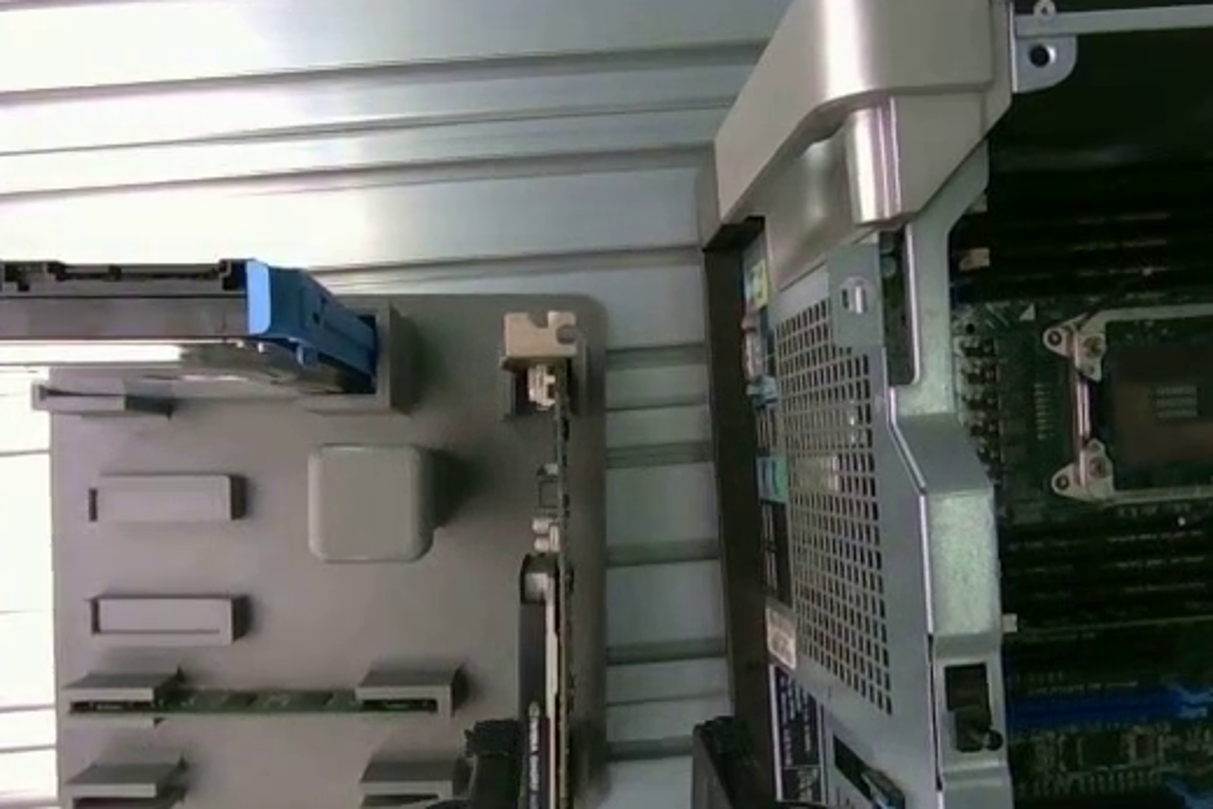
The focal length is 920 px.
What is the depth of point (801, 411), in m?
0.29
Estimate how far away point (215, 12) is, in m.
0.36
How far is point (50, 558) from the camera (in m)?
0.37
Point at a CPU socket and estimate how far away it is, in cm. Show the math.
Location: (1179, 388)
Edges: (1168, 309), (1177, 498)
Span in pixels = sqrt((1177 - 1168)^2 + (498 - 309)^2) = 189 px
True span: about 7.3 cm
Depth = focal length * true span / span in pixels = 920 * 7.3 / 189 = 35.5 cm
